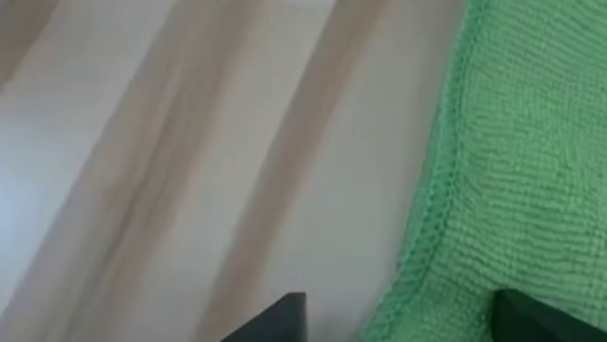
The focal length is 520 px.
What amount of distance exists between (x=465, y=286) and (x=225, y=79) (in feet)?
0.265

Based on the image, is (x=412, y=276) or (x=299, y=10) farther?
(x=299, y=10)

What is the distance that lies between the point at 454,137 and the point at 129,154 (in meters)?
0.080

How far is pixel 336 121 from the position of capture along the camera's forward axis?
133 mm

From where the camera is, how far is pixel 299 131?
133mm

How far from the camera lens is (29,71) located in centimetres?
15.2

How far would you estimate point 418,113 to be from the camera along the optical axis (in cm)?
13.1

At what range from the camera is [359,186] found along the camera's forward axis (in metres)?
0.125

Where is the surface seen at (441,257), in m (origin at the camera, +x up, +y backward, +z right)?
(-0.018, -0.109, 0.029)

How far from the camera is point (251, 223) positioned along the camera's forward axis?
4.88 inches

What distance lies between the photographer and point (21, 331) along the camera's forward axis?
120mm

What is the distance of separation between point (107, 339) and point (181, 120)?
0.184 feet

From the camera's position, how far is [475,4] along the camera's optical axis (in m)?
0.133

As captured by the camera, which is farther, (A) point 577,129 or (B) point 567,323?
(A) point 577,129

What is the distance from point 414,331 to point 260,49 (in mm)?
84

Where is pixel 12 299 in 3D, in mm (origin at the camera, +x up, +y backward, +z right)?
(-30, -124, -67)

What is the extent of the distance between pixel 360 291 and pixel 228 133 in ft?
0.171

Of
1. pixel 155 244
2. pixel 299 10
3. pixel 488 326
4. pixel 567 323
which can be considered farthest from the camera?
pixel 299 10

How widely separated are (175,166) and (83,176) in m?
0.023

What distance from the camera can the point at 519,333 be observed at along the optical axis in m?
0.088

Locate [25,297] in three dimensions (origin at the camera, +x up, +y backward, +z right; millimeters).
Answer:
(-29, -124, -64)

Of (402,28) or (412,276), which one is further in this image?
(402,28)

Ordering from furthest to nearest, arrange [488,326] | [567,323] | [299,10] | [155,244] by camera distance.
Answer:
[299,10], [155,244], [488,326], [567,323]
